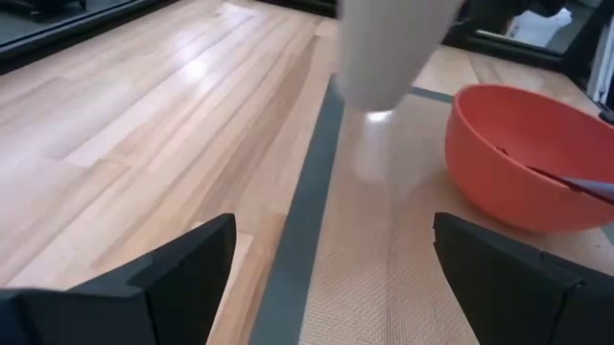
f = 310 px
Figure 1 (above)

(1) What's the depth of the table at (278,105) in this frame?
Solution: 33.6 cm
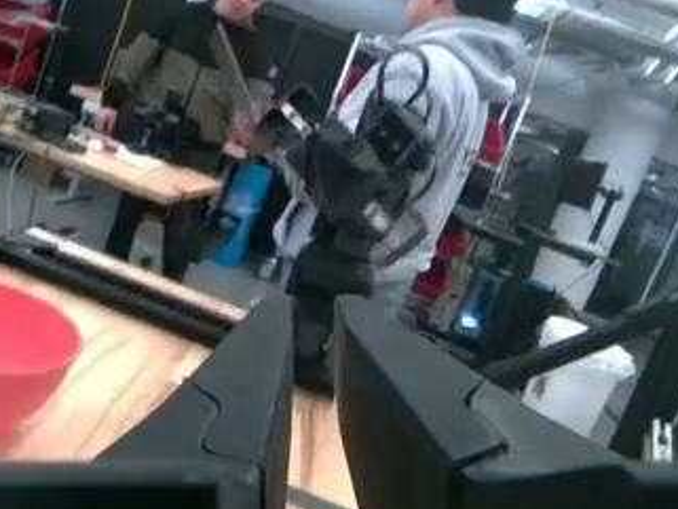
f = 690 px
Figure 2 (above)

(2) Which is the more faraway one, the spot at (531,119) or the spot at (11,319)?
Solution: the spot at (531,119)
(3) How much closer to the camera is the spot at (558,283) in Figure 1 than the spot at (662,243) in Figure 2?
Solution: 462.8 cm
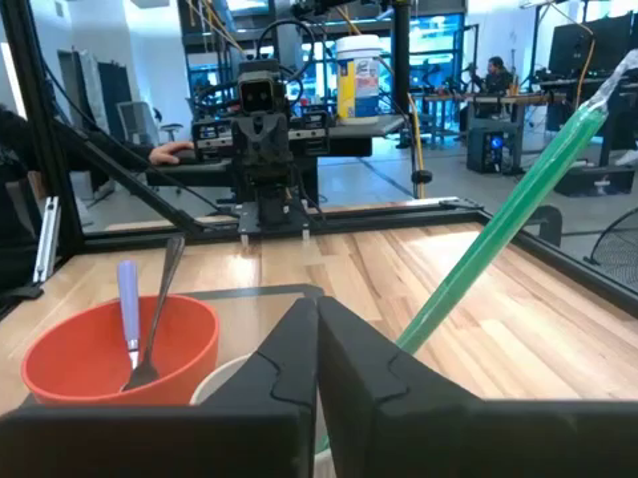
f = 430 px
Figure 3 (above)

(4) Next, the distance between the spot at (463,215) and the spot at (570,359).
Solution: 41.2 cm
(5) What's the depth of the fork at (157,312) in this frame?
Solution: 37.8 cm
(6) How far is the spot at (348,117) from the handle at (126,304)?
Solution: 86.4 cm
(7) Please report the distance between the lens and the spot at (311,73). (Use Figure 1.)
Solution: 40.8 cm
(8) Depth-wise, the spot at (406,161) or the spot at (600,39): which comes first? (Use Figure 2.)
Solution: the spot at (406,161)
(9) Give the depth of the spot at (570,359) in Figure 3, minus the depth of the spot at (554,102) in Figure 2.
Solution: -440.6 cm
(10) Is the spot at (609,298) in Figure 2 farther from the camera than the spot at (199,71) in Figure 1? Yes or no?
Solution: yes
